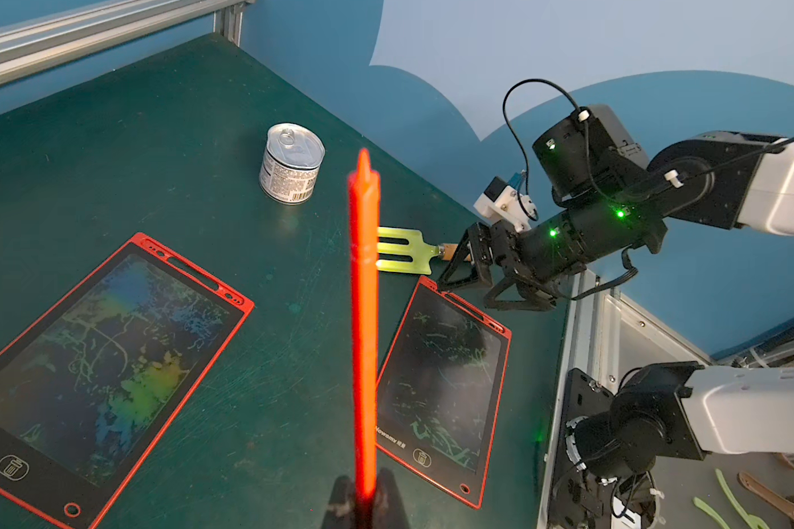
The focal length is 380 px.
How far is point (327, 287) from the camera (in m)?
0.450
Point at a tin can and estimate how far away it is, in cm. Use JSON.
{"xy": [293, 156], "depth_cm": 45.9}
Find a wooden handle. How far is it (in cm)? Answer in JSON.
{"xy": [749, 481], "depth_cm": 52.0}
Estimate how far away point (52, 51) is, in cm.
40.6
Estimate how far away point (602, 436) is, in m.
0.415
